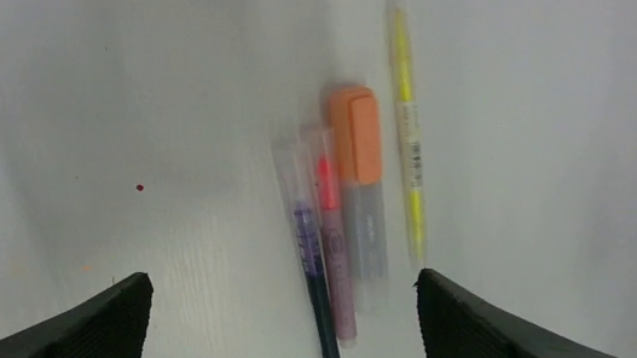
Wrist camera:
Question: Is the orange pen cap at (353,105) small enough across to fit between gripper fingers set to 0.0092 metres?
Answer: no

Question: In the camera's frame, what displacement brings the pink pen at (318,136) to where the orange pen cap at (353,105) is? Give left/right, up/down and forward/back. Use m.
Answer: 0.015 metres right, 0.012 metres up, 0.011 metres back

